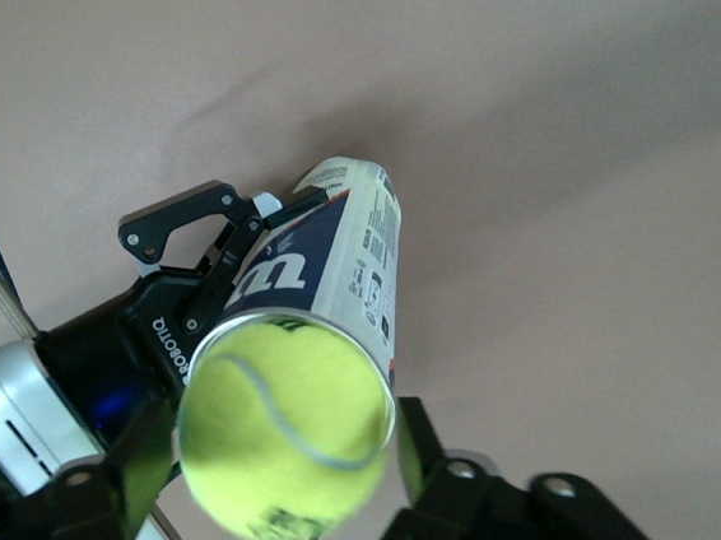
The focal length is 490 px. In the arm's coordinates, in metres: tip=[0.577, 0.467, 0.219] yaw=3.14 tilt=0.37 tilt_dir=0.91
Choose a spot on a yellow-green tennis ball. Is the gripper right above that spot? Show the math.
Yellow-green tennis ball: pixel (283, 426)
Going straight down, the gripper lands at: (283, 415)
Gap right in the image ≈ 0.006 m
Gap up in the image ≈ 0.014 m (as if seen from straight overhead; perspective puts the point's pixel below the landing spot)
Image right, in the arm's axes = (cos(yaw), sin(yaw)) = (cos(3.14), sin(3.14)) = (-1.000, 0.002)
Image up, in the arm's axes = (-sin(yaw), cos(yaw)) = (-0.002, -1.000)
Move = gap right × image right + gap up × image up = 0.006 × (-1.000, 0.002) + 0.014 × (-0.002, -1.000) = (-0.006, -0.014) m
Target = tip + move = (0.577, 0.467) + (-0.006, -0.014) = (0.571, 0.453) m
Length of the move = √((-0.006)² + (-0.014)²) = 0.015 m
Lined up (within 0.02 m)? 0.015 < 0.02, so yes
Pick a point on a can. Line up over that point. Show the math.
Can: pixel (322, 271)
Going straight down, the gripper lands at: (283, 415)
Gap right in the image ≈ 0.005 m
Gap up in the image ≈ 0.035 m
Image right, in the arm's axes = (cos(yaw), sin(yaw)) = (cos(3.14), sin(3.14)) = (-1.000, 0.002)
Image up, in the arm's axes = (-sin(yaw), cos(yaw)) = (-0.002, -1.000)
Move = gap right × image right + gap up × image up = 0.005 × (-1.000, 0.002) + 0.035 × (-0.002, -1.000) = (-0.005, -0.035) m
Target = tip + move = (0.577, 0.467) + (-0.005, -0.035) = (0.572, 0.432) m
Length of the move = √((-0.005)² + (-0.035)²) = 0.035 m
Lined up to begin with (within 0.02 m)? 0.035 ≥ 0.02, so no
